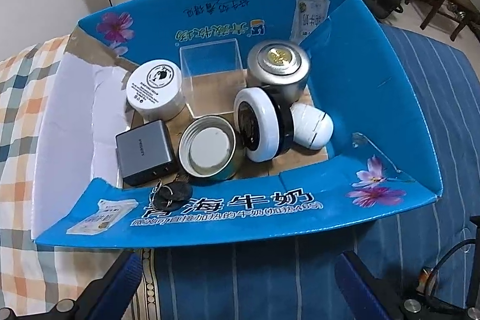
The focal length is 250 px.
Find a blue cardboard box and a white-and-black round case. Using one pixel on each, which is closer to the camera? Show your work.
Blue cardboard box: pixel (276, 218), depth ~ 16.9 cm
White-and-black round case: pixel (262, 125), depth ~ 21.3 cm
Compare the depths: 16.9 < 21.3
Answer: blue cardboard box
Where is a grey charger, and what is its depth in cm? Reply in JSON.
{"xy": [145, 152], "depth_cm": 24.4}
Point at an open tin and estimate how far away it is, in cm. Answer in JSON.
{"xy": [208, 148], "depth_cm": 24.9}
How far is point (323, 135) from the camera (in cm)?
25.2
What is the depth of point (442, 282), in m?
0.232
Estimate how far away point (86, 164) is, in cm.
23.9
